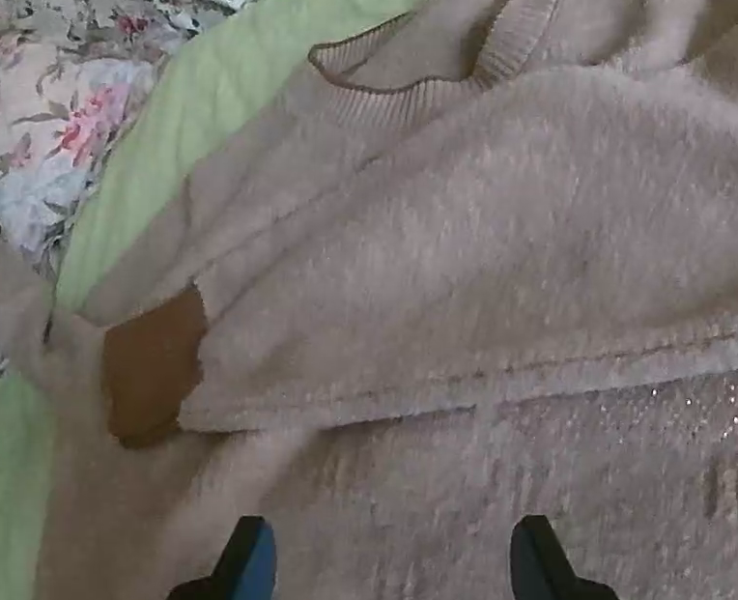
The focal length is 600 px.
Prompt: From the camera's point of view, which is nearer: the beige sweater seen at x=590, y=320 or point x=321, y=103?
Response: the beige sweater seen at x=590, y=320

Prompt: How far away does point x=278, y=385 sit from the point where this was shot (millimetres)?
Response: 243 millimetres

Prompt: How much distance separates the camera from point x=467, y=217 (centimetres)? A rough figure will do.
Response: 23 centimetres

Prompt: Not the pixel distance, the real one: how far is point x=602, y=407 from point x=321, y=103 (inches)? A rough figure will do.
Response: 11 inches

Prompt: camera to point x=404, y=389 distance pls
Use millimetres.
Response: 206 millimetres

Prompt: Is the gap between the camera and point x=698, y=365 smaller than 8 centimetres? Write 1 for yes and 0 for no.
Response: 0

